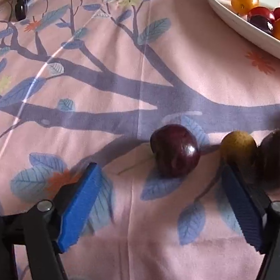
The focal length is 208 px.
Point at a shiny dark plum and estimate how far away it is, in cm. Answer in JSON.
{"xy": [175, 150], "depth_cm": 10.7}
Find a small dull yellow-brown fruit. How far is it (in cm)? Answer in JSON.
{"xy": [237, 146], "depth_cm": 11.4}
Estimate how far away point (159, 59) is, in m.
0.178
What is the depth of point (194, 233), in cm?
10.2
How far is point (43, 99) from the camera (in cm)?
15.4
